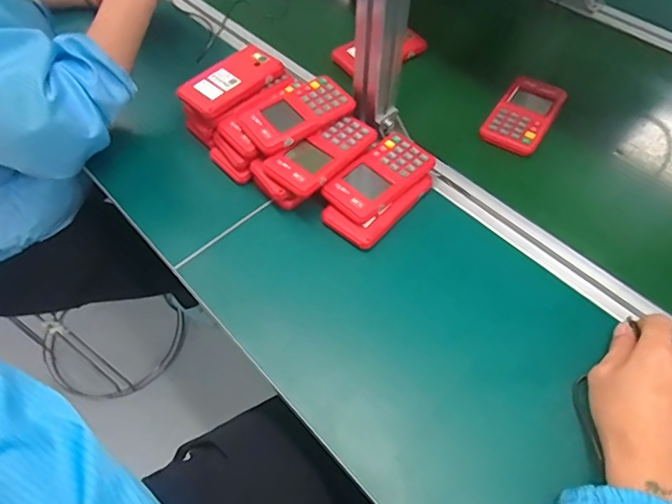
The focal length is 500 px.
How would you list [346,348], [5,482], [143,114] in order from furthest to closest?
1. [143,114]
2. [346,348]
3. [5,482]

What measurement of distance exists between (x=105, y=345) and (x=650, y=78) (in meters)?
1.737

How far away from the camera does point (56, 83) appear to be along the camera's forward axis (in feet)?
1.718

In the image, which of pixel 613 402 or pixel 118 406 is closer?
pixel 613 402

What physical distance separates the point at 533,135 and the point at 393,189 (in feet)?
0.671

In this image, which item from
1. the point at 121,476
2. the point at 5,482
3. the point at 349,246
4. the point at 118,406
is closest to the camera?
the point at 5,482

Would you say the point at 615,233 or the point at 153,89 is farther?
the point at 615,233

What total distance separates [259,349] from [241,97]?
314 millimetres

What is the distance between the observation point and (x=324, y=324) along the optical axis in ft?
1.727

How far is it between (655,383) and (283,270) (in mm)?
349

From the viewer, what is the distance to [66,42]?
0.526 m

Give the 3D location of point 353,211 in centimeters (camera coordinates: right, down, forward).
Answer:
(1.7, -4.5, 55.5)

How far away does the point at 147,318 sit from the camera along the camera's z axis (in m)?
1.456

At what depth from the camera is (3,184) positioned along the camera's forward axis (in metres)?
0.643

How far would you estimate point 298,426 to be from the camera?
55.4 cm

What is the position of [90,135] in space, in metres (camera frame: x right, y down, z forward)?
(-0.287, -0.135, 0.564)

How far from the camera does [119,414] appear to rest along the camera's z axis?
3.759ft

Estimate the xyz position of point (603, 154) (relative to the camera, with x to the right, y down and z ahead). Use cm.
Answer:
(78.2, -29.1, 155.0)

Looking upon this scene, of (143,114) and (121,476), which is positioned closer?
(121,476)

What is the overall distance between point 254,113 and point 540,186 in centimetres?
127.8

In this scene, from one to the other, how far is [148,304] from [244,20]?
84.2 cm

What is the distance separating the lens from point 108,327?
1.411m

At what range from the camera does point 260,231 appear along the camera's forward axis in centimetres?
57.5
